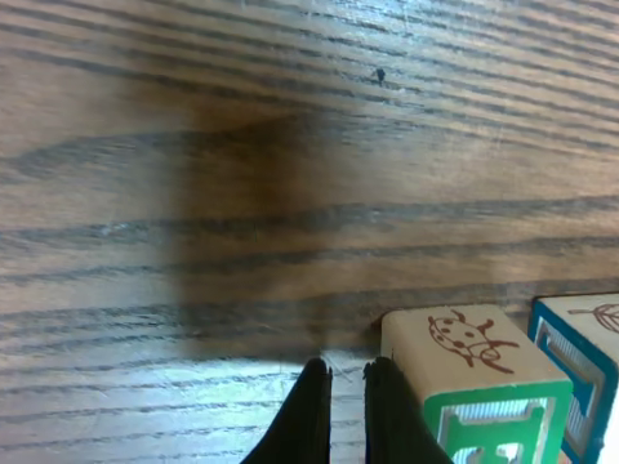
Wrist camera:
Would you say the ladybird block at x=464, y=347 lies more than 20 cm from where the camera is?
no
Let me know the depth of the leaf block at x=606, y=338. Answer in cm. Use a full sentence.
The camera is separated from the leaf block at x=606, y=338 by 8.2 cm.
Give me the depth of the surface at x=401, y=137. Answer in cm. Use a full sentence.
Measured from the camera, the surface at x=401, y=137 is 8.8 cm away.
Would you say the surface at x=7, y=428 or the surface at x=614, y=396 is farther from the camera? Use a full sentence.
Between the surface at x=7, y=428 and the surface at x=614, y=396, the greater distance from the camera belongs to the surface at x=7, y=428.
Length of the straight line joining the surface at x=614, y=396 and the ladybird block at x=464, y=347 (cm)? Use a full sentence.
Measured in 3D, the distance from the surface at x=614, y=396 to the ladybird block at x=464, y=347 is 2.9 cm.
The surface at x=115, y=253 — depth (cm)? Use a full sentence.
By my estimate, the surface at x=115, y=253 is 9.1 cm from the camera.
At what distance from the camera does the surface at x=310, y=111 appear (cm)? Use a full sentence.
In this image, the depth of the surface at x=310, y=111 is roughly 8.5 cm.
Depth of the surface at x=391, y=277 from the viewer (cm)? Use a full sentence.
The camera sees the surface at x=391, y=277 at a depth of 9.7 cm.
